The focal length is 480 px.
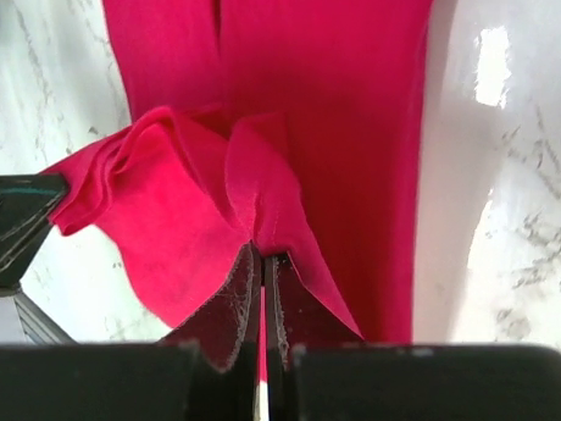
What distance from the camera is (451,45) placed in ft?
0.54

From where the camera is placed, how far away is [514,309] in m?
0.18

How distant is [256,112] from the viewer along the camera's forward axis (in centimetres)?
22.7

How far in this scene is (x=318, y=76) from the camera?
19.7 centimetres

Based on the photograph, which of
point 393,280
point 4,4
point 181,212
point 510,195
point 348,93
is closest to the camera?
point 510,195

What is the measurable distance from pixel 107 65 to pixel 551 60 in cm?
27.5

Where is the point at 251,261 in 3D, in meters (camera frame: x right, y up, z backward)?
(-0.008, -0.014, -0.128)

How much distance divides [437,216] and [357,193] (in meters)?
0.03

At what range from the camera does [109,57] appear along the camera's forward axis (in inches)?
12.52

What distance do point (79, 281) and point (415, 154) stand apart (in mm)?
440

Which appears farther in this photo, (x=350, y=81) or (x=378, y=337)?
(x=378, y=337)

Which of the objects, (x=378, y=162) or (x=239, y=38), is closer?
(x=378, y=162)

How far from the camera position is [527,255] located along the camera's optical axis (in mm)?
174

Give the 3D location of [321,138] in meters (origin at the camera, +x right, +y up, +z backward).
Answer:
(0.018, 0.032, -0.208)

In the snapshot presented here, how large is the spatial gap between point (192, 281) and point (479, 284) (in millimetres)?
152

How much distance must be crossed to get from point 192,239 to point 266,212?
11.9 centimetres

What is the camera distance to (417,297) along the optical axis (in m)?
0.21

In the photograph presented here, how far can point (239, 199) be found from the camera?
157 millimetres

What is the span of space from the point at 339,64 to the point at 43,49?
30.4 centimetres

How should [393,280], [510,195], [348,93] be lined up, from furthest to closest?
[393,280] → [348,93] → [510,195]

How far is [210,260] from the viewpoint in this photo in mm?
255

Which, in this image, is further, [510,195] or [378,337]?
[378,337]

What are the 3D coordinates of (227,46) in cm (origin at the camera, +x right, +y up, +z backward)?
(-2.5, 7.7, -22.1)
